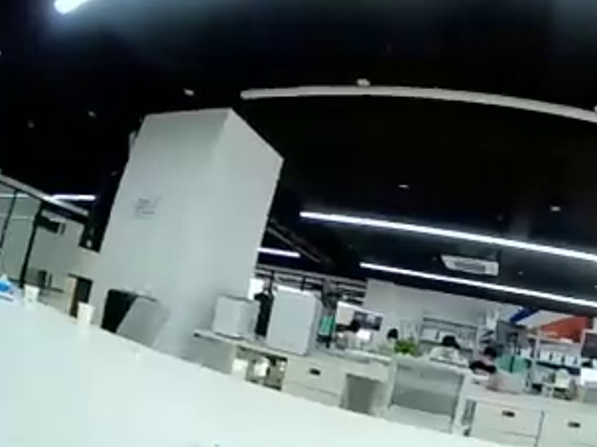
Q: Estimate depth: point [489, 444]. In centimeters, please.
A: 80 cm
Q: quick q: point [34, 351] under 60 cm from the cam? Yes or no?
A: No
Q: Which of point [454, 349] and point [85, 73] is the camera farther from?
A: Point [454, 349]
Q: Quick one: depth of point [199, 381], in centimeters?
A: 100 cm
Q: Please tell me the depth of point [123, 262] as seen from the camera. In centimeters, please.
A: 338 cm
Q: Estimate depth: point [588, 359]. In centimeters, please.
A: 373 cm
